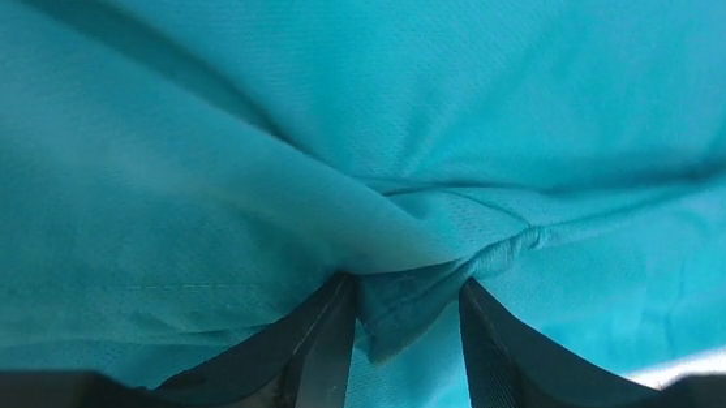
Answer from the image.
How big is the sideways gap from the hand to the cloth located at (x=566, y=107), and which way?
right 0.048 m
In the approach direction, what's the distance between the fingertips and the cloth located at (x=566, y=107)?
0.040 m
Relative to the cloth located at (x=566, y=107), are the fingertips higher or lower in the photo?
lower
